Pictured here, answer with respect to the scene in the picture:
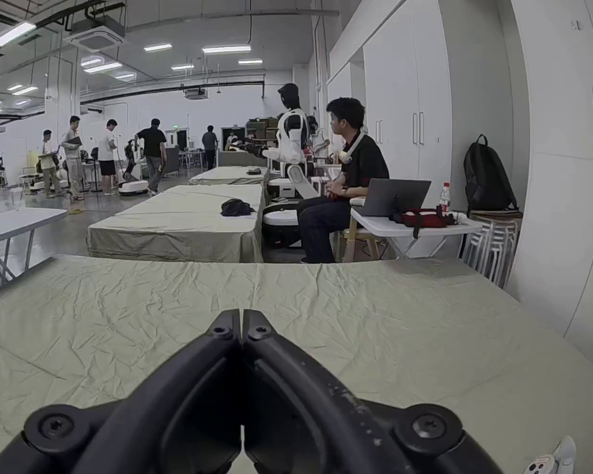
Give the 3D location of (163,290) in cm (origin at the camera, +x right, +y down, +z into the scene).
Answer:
(-45.9, 20.2, 86.5)

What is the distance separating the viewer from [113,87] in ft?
18.525

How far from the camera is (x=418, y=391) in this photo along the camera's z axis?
1.714ft

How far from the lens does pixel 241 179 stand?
3.822m

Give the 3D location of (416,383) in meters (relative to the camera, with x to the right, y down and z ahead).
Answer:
(0.289, 0.345, 0.547)

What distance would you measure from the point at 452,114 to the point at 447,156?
29.0 centimetres

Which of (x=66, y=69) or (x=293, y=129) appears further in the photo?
(x=66, y=69)

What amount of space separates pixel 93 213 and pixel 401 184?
444.3 cm

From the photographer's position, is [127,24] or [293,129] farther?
[127,24]

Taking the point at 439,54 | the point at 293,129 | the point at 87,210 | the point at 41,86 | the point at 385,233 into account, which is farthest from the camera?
the point at 41,86

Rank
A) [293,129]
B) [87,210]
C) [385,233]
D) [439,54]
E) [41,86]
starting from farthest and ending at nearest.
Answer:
[41,86] > [87,210] > [293,129] > [439,54] > [385,233]

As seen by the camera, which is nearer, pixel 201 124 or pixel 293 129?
pixel 293 129

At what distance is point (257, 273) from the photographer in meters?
1.051

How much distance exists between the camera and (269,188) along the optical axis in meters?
4.692

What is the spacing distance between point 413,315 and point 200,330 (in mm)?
640

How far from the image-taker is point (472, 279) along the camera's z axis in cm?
99.3

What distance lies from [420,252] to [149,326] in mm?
1738

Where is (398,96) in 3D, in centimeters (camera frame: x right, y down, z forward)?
(102.6, -127.6, 223.7)

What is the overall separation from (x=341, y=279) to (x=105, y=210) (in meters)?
4.247

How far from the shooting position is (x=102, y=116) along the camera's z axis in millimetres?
5628

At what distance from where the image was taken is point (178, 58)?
596.7cm

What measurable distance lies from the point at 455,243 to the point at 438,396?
4.627ft

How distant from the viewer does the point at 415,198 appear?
1.228 metres
